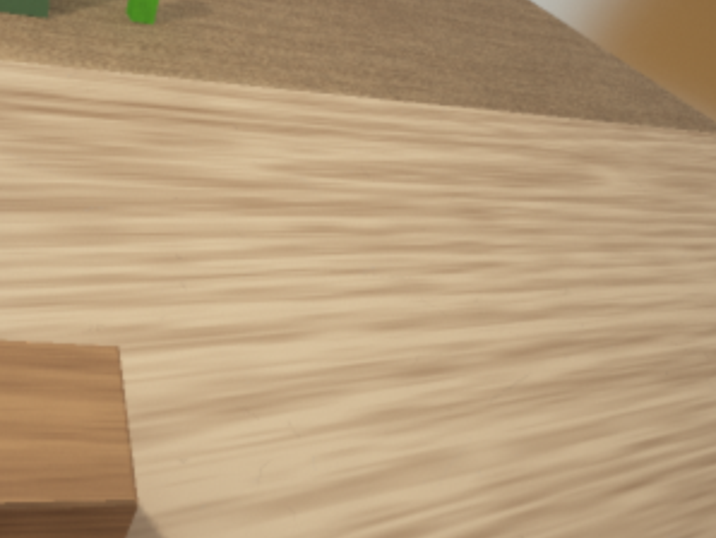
Say the depth of the block @ (x=18, y=469). Answer in cm.

12.4

Camera distance of the spot at (x=251, y=282)? Answer in cm.

29.6

How far apart are the block @ (x=18, y=469) and the spot at (x=135, y=118) in real space, point to point? Answer in cm.

28.2

